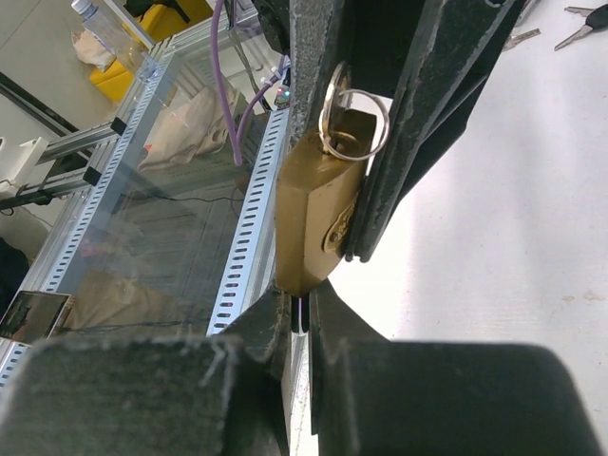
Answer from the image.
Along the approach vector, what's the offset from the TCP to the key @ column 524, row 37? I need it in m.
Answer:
Around 0.311m
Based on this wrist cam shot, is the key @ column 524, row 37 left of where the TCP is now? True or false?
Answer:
False
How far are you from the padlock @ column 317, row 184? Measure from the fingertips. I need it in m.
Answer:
Around 0.070m
